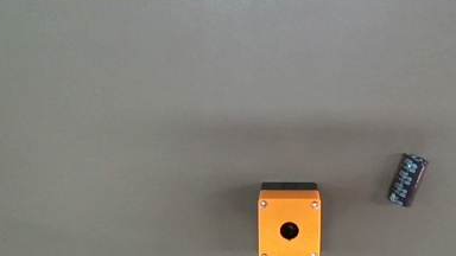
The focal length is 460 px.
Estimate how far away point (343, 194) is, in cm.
59.2
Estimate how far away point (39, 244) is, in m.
0.60
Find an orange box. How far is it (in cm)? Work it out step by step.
Position in the image: (287, 224)
Edges: (258, 222), (321, 222)
Apparent size = 321 − 258 = 63 px
Actual size ≈ 7.3 cm
Distance = focal length × actual size ÷ apparent size = 460 × 7.3 ÷ 63 = 53.3 cm
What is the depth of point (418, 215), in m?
0.60
